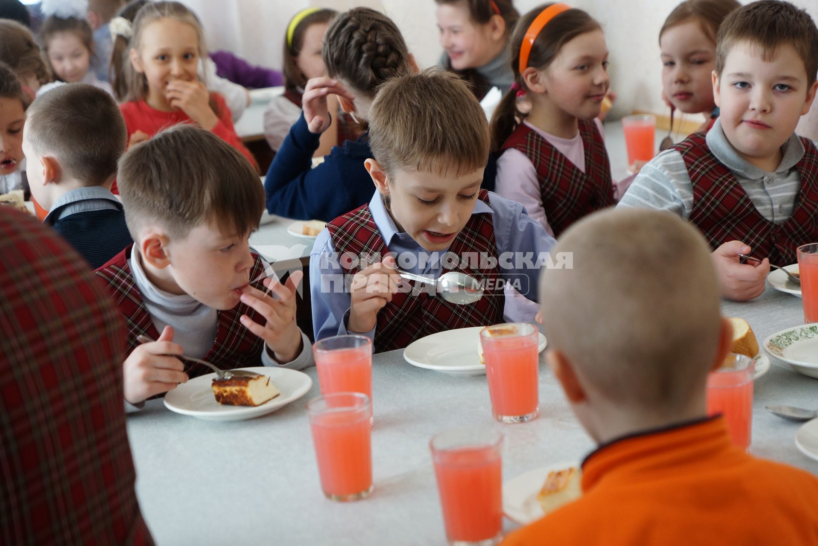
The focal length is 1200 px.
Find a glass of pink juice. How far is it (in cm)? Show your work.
Position in the image: (343, 444)
Edge pixels: (337, 392), (349, 500)
Size in the image = sqrt((349 - 337)^2 + (500 - 392)^2) = 109 px
Physical size: about 11.9 cm
Depth = focal length * physical size / size in the image = 1200 * 11.9 / 109 = 131.0 cm
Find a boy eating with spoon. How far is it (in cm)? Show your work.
Position in the image: (197, 265)
Edge pixels: (175, 127), (209, 370)
Size in the image = sqrt((209 - 175)^2 + (370 - 127)^2) = 245 px
Physical size: about 34.2 cm
Depth = focal length * physical size / size in the image = 1200 * 34.2 / 245 = 167.5 cm
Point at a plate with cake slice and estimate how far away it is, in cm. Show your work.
Position in the image: (238, 394)
Edge pixels: (165, 404), (311, 384)
Size in the image = sqrt((311 - 165)^2 + (404 - 384)^2) = 147 px
Physical size: about 18.9 cm
Depth = focal length * physical size / size in the image = 1200 * 18.9 / 147 = 154.3 cm
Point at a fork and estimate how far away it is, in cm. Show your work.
Position in the image: (214, 368)
Edge pixels: (136, 338), (256, 376)
Size in the image = sqrt((256 - 136)^2 + (376 - 338)^2) = 126 px
Physical size: about 16.6 cm
Depth = focal length * physical size / size in the image = 1200 * 16.6 / 126 = 158.1 cm
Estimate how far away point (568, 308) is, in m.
1.093
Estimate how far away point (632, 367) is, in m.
1.078
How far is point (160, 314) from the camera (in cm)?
175.3
